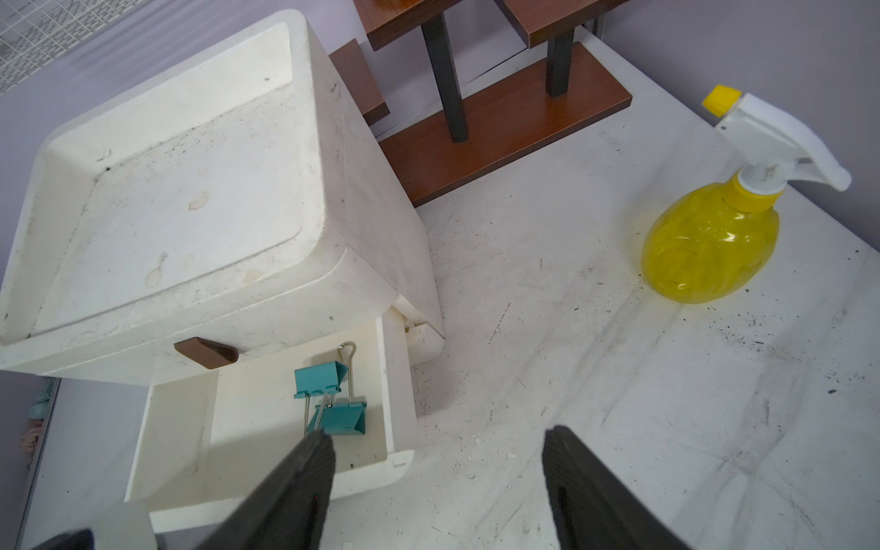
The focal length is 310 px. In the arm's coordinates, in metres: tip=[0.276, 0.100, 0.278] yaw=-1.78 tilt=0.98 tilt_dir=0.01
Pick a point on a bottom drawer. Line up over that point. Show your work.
Bottom drawer: at (221, 426)
Where the gripper would land: (515, 443)
Gap right in the picture ≈ -0.294 m
Gap up in the picture ≈ 0.012 m
Picture right, in the arm's axes = (cos(yaw), sin(yaw)) = (cos(-1.78), sin(-1.78)) = (-0.208, -0.978)
Picture up, in the arm's axes = (-sin(yaw), cos(yaw)) = (0.978, -0.208)
Move = gap right * picture right + gap up * picture up = -0.294 * (-0.208, -0.978) + 0.012 * (0.978, -0.208) = (0.073, 0.285) m
Target = tip + move = (0.276, 0.100) + (0.073, 0.285) = (0.349, 0.385) m
Distance to move = sqrt(0.073^2 + 0.285^2) = 0.294 m
Lined up to begin with (within 0.02 m)? 0.294 >= 0.02, so no
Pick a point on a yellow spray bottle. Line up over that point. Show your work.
Yellow spray bottle: at (710, 241)
Where the gripper would land: (515, 443)
Gap right in the picture ≈ 0.183 m
Gap up in the picture ≈ 0.140 m
Picture right, in the arm's axes = (cos(yaw), sin(yaw)) = (cos(-1.78), sin(-1.78)) = (-0.208, -0.978)
Picture up, in the arm's axes = (-sin(yaw), cos(yaw)) = (0.978, -0.208)
Move = gap right * picture right + gap up * picture up = 0.183 * (-0.208, -0.978) + 0.140 * (0.978, -0.208) = (0.099, -0.208) m
Target = tip + move = (0.276, 0.100) + (0.099, -0.208) = (0.375, -0.108) m
Distance to move = sqrt(0.099^2 + (-0.208)^2) = 0.230 m
Lined up to begin with (within 0.02 m)? 0.230 >= 0.02, so no
